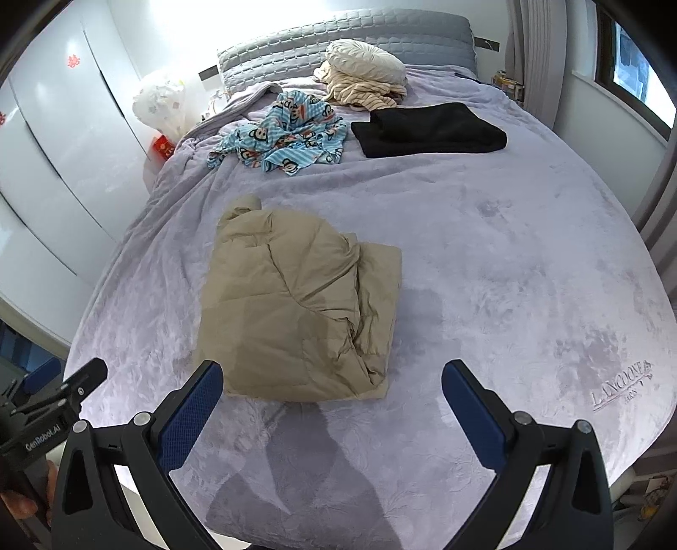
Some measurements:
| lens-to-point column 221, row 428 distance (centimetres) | 33.3 |
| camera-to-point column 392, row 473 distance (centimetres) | 27.4 |
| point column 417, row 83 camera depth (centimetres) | 94.5 |
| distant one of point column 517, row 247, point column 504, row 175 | point column 504, row 175 |
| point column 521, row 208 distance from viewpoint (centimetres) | 47.5 |
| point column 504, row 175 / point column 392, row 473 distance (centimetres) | 73.3 |
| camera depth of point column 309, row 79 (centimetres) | 108.1 |
